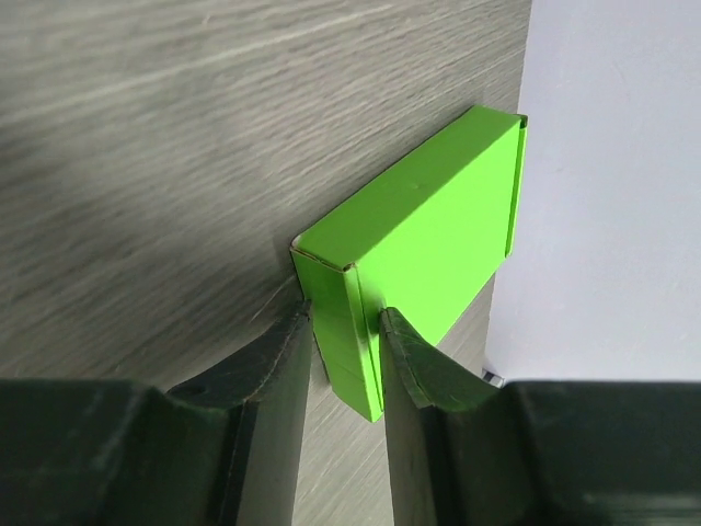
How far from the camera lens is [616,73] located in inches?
9.58

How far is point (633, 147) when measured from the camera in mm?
258

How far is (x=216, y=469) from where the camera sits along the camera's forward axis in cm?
5.6

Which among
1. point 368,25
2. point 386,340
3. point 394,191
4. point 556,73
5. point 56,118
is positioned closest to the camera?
point 56,118

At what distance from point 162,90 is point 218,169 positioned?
24mm

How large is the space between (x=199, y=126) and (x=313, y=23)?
46mm

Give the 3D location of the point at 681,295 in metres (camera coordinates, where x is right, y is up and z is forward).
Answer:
(0.225, -0.022, 0.289)

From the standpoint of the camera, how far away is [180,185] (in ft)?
0.35

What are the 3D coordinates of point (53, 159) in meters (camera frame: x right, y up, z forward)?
(-0.059, 0.020, 0.083)

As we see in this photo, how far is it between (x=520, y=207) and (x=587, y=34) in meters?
0.12

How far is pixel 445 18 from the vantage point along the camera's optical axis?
168 millimetres

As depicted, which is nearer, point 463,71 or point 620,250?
point 463,71

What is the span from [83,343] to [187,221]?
37 millimetres

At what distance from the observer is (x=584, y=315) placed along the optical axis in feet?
1.14

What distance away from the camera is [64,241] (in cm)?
8.9

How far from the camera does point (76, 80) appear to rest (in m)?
0.08

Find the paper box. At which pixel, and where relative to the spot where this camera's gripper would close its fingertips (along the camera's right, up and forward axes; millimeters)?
(422, 235), offset (29, 28, 12)

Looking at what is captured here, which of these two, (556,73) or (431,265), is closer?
(431,265)
